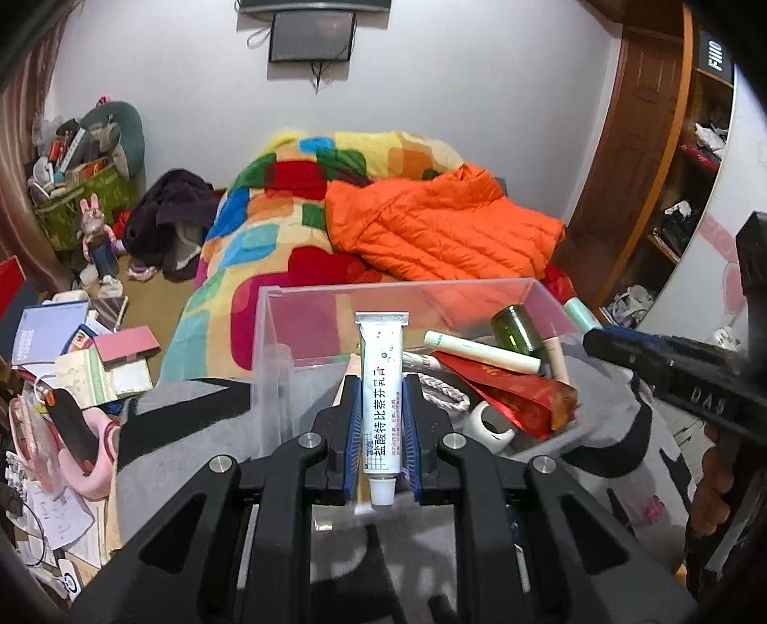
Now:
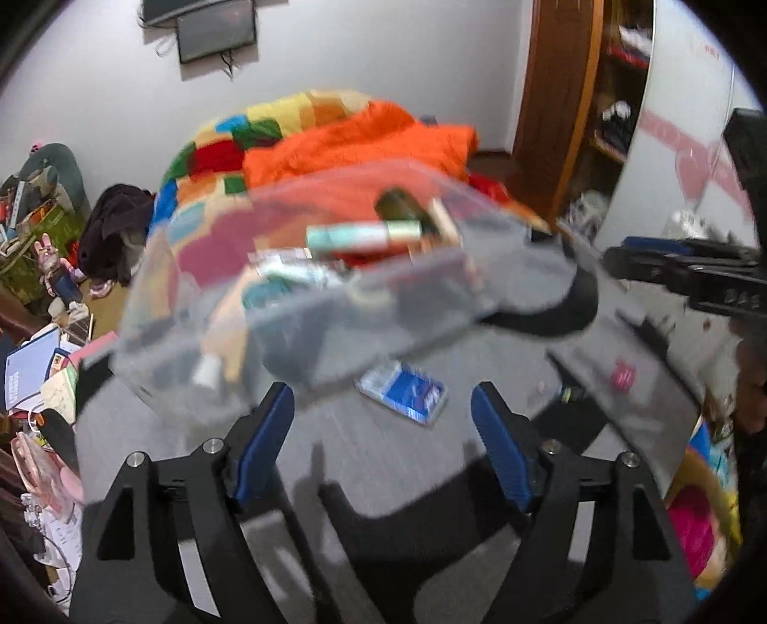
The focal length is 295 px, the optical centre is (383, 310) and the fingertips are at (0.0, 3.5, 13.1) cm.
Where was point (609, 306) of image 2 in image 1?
[656, 443]
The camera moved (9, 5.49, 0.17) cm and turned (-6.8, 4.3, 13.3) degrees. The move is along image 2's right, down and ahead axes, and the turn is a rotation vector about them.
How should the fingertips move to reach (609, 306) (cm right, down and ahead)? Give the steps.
Match in image 1: (656, 443)
Lens distortion: too large to triangulate
Depth by eye ≈ 22.6 cm
Right of the camera ≈ 22.1 cm
Down from the camera ≈ -0.4 cm
Offset = (right, down, depth) - fingertips = (22.1, -0.4, 22.6) - (0.0, 3.5, 13.1) = (22.1, -3.9, 9.5) cm
Is that point where the fingertips would close? no
